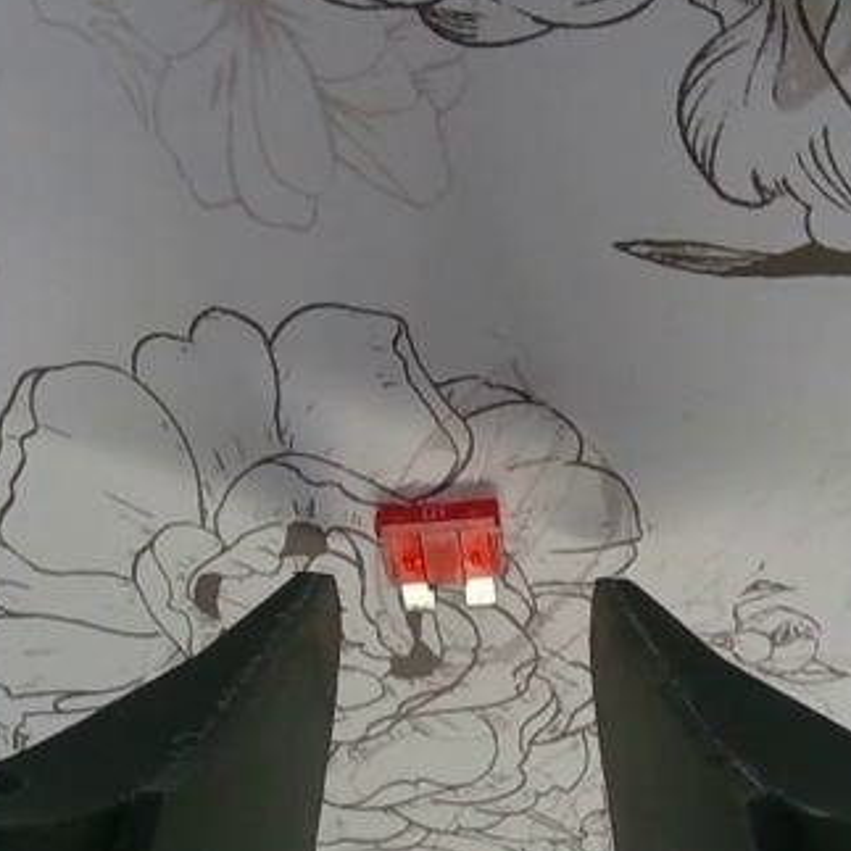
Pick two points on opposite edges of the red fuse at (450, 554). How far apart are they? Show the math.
Physical span ≈ 1.8 cm
Opposite edges: (384, 558), (503, 551)
Apparent span = √((503 − 384)² + (558 − 551)²) = 119 px
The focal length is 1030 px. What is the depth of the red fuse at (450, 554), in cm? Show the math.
Depth = focal length × physical span / apparent span = 1030 × 1.8 / 119 = 15.6 cm
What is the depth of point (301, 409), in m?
0.152
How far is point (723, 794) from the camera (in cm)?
7.3
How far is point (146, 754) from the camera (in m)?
0.081
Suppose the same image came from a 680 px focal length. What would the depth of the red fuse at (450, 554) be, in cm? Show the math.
Depth = focal length × physical span / apparent span = 680 × 1.8 / 119 = 10.3 cm
